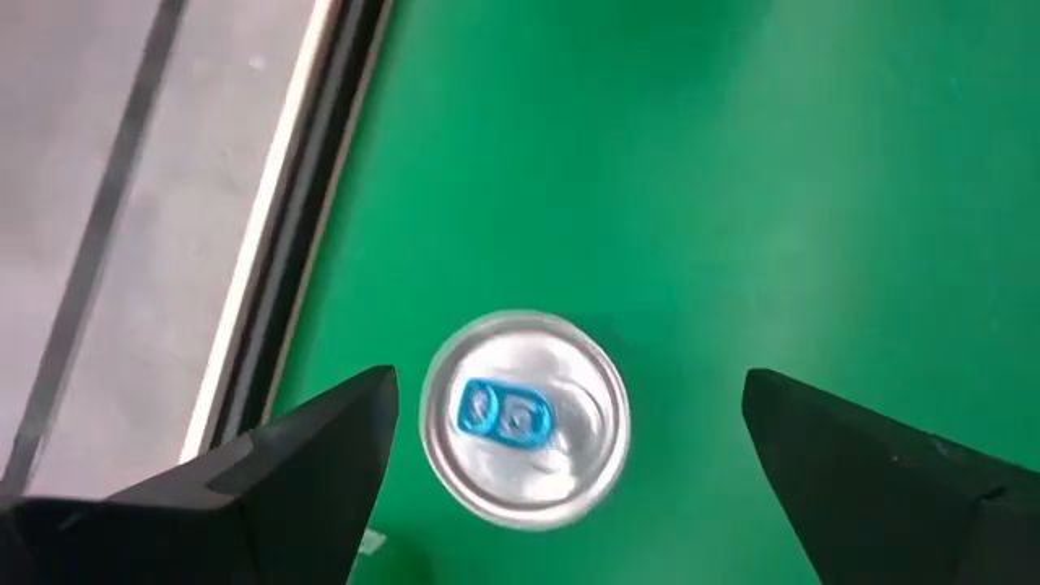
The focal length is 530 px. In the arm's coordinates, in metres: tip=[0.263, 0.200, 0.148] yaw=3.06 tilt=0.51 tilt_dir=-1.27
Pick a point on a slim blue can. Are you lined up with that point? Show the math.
Slim blue can: at (524, 416)
Going straight down, the gripper lands at: (580, 386)
Gap right in the picture ≈ -0.012 m
Gap up in the picture ≈ -0.007 m
Picture right, in the arm's axes = (cos(yaw), sin(yaw)) = (cos(3.06), sin(3.06)) = (-0.997, 0.082)
Picture up, in the arm's axes = (-sin(yaw), cos(yaw)) = (-0.082, -0.997)
Move = gap right · picture right + gap up · picture up = -0.012 · (-0.997, 0.082) + (-0.007) · (-0.082, -0.997) = (0.013, 0.006) m
Target = tip + move = (0.263, 0.200) + (0.013, 0.006) = (0.276, 0.206) m
Distance to move = √(0.013² + 0.006²) = 0.014 m
Lined up (within 0.02 m)? 0.014 < 0.02, so yes
